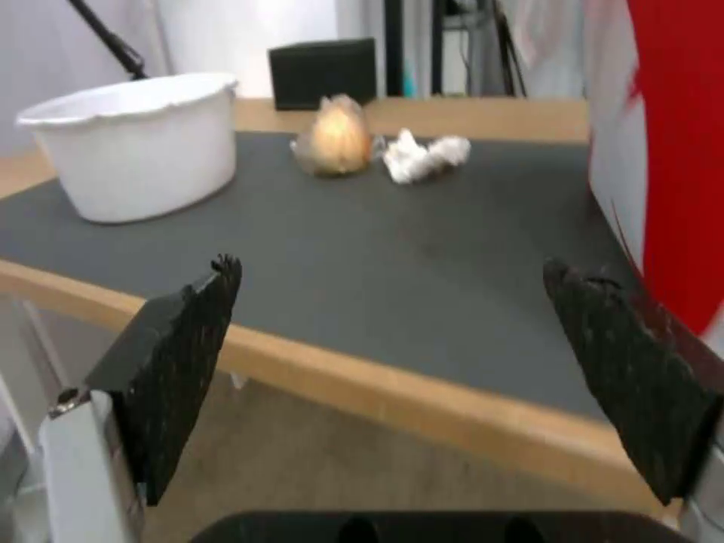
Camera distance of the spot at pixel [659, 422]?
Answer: It's about 3.1 in away.
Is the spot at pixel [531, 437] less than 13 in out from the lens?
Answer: yes
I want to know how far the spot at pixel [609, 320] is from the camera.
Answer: 3.7 in.
